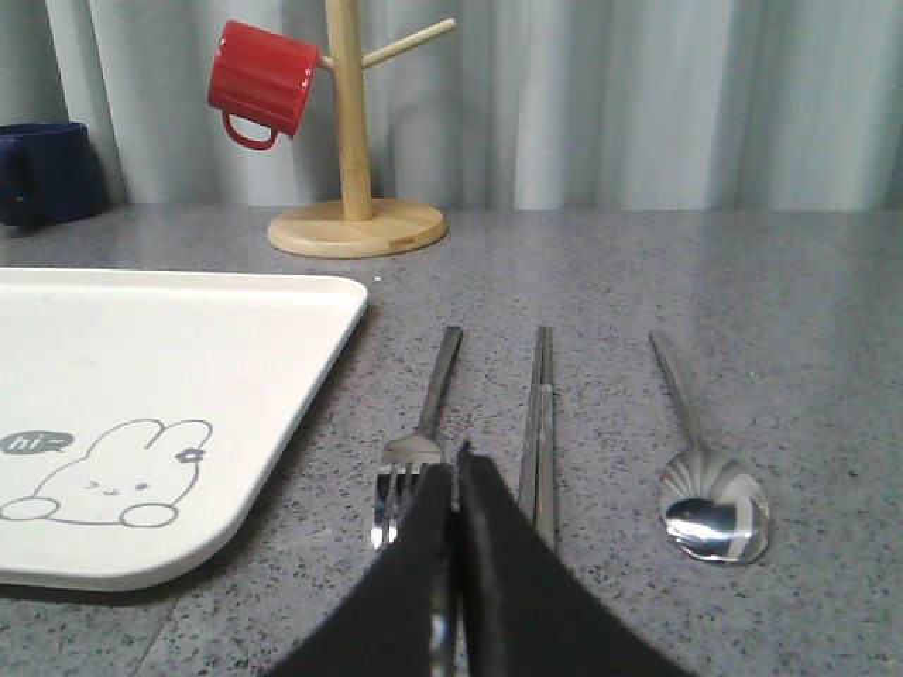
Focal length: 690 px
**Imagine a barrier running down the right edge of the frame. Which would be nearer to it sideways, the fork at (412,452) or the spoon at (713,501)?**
the spoon

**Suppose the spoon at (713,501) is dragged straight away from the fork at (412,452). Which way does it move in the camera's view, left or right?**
right

